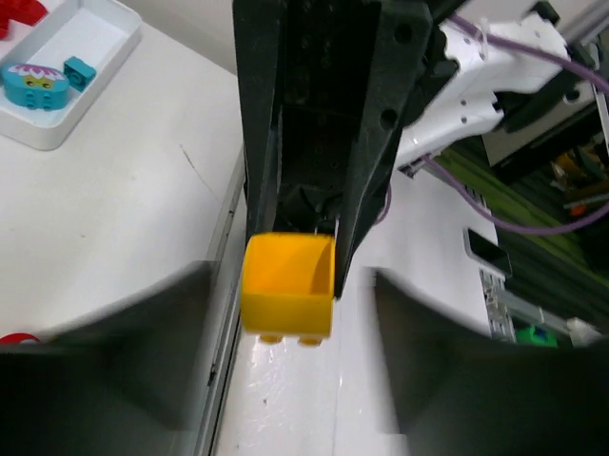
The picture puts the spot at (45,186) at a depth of 409 millimeters.
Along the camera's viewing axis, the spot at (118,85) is 523 millimeters out.
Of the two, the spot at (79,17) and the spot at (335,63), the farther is the spot at (79,17).
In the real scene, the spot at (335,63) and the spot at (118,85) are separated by 470 millimeters, point to point.
